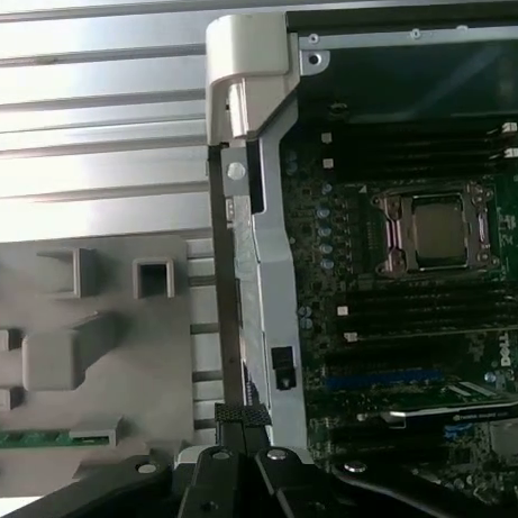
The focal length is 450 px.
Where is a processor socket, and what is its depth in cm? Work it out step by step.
Position in the image: (435, 223)
Edge pixels: (386, 234), (488, 226)
Size in pixels = √((488 - 386)² + (234 - 226)²) = 102 px
True size ≈ 8.4 cm
Depth = focal length × true size / size in pixels = 450 × 8.4 / 102 = 37.1 cm
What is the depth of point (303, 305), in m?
0.355
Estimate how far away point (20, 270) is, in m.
0.364
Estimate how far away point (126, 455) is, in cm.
36.1
